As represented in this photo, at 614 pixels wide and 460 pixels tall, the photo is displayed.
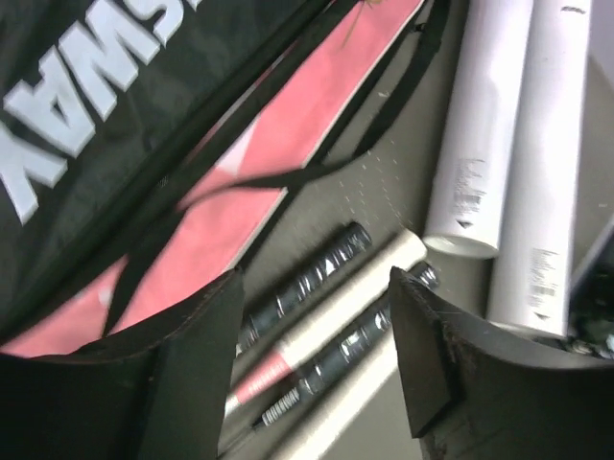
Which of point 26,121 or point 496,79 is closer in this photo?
point 26,121

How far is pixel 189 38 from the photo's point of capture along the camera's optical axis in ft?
0.943

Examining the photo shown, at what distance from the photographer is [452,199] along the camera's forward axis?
33.7 cm

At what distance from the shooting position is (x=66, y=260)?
9.48 inches

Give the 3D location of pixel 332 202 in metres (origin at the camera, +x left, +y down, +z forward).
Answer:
(-0.019, -0.026, 0.345)

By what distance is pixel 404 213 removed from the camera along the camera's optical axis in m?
0.372

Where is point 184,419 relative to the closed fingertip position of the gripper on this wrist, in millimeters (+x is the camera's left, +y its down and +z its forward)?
(29, 22, -67)

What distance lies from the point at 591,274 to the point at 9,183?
1.899 feet

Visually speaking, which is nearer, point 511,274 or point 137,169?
point 137,169

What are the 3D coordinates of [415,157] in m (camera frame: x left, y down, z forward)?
(-0.107, -0.075, 0.385)

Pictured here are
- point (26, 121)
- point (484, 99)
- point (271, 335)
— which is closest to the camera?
point (26, 121)

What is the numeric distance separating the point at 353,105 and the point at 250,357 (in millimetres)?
245

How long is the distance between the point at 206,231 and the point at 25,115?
0.445 ft

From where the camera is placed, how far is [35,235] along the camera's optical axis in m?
0.234

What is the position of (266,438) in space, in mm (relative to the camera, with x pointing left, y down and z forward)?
(36, 166, 297)

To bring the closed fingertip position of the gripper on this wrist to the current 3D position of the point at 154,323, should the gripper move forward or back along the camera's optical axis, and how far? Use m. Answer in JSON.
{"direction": "back", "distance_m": 0.057}

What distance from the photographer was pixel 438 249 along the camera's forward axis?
37.3 cm

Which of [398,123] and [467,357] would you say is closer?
[467,357]

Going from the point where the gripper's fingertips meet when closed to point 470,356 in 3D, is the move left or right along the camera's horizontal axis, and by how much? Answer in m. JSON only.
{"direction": "right", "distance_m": 0.028}

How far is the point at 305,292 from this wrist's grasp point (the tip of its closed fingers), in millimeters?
163

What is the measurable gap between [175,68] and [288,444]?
0.305m

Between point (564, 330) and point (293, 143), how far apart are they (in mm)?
306

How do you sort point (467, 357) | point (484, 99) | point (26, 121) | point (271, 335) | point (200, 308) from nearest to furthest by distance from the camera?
1. point (467, 357)
2. point (200, 308)
3. point (26, 121)
4. point (271, 335)
5. point (484, 99)

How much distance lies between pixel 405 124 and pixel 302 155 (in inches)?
4.97

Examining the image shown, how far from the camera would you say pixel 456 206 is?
1.091 ft

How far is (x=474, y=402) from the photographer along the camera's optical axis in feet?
0.213

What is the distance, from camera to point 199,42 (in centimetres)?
29.1
